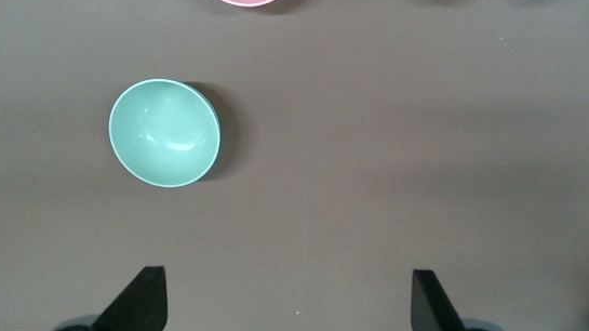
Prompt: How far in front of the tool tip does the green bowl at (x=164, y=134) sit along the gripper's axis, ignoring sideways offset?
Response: 38.5 cm

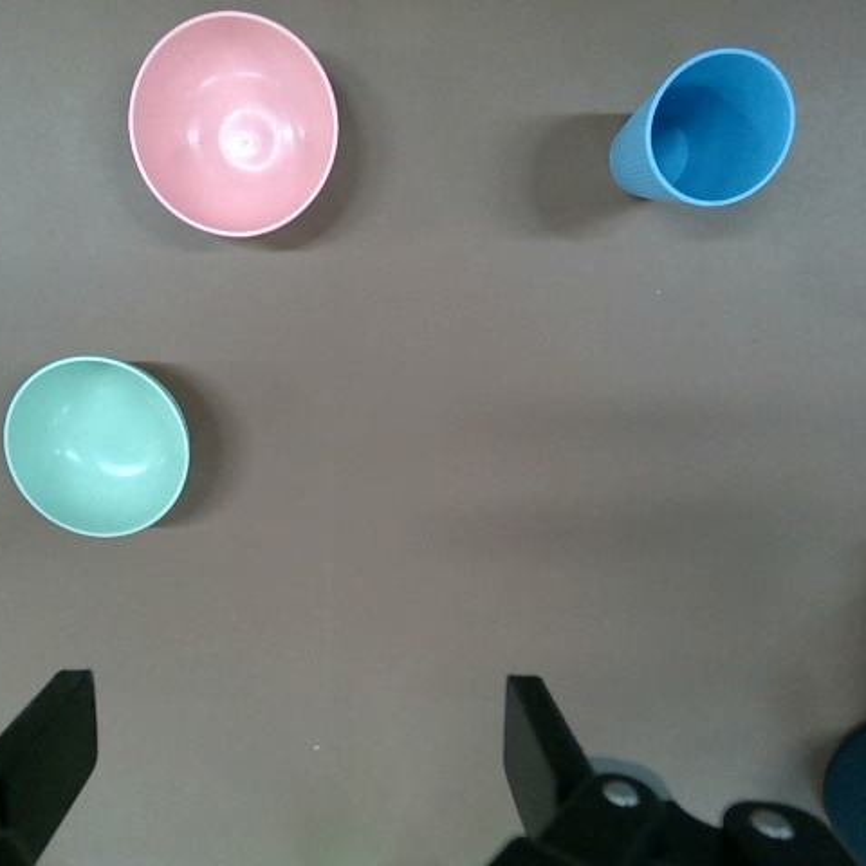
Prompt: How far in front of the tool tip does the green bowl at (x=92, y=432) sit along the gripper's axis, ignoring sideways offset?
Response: 38.4 cm

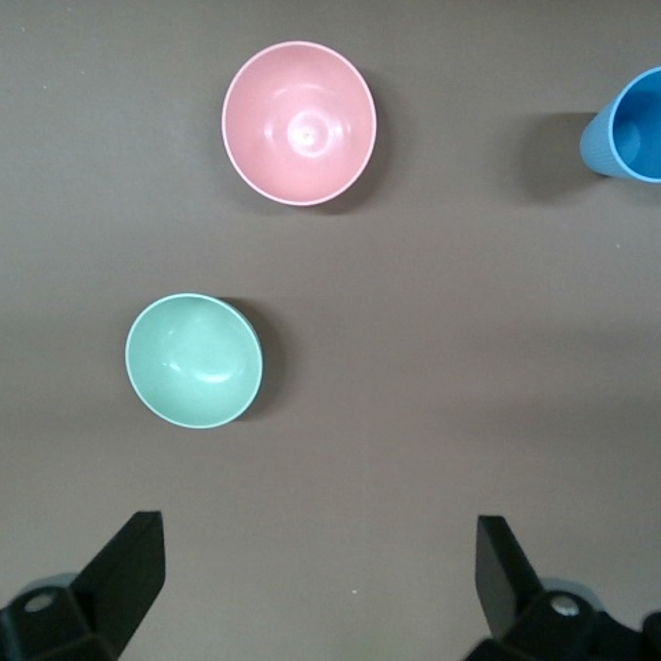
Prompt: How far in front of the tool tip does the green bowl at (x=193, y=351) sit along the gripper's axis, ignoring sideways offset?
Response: 39.5 cm

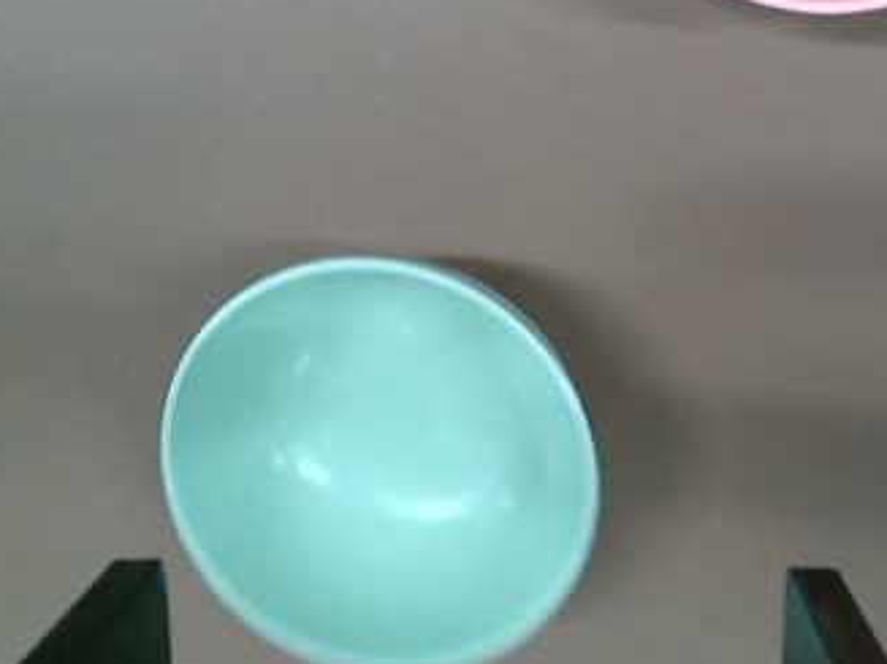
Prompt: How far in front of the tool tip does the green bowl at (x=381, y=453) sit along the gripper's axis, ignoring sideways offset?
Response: 19.3 cm

